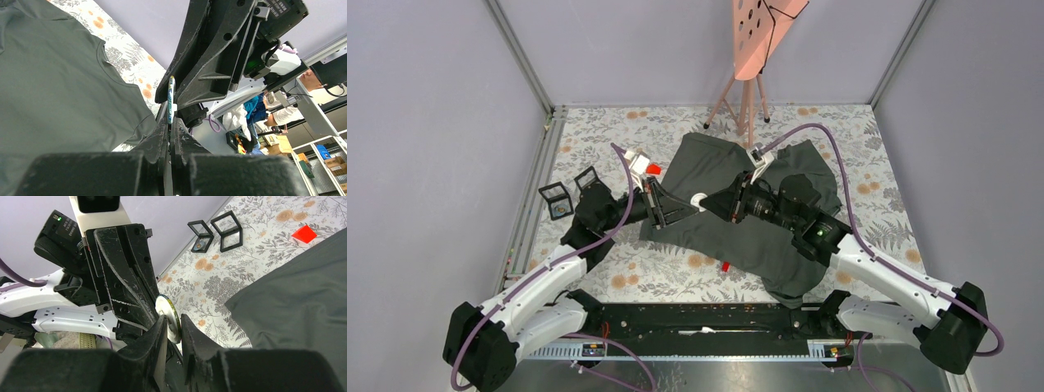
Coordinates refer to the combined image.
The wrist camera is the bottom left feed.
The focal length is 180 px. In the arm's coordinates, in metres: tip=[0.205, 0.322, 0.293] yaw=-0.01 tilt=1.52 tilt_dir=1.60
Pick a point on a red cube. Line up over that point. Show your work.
Red cube: pixel (304, 234)
Going straight down, the gripper lands at: (272, 375)
Error right in the image ≈ 0.158 m
Error up in the image ≈ 0.277 m
Image right, in the arm's axes = (cos(yaw), sin(yaw)) = (cos(-0.01), sin(-0.01)) = (1.000, -0.010)
Image up, in the arm's axes = (-sin(yaw), cos(yaw)) = (0.010, 1.000)
Move = error right × image right + error up × image up = 0.158 × (1.000, -0.010) + 0.277 × (0.010, 1.000) = (0.161, 0.275) m
New position = tip + move = (0.205, 0.322) + (0.161, 0.275) = (0.366, 0.597) m
Distance to move = √(0.161² + 0.275²) = 0.319 m
Already lined up (within 0.02 m)? 0.319 ≥ 0.02, so no
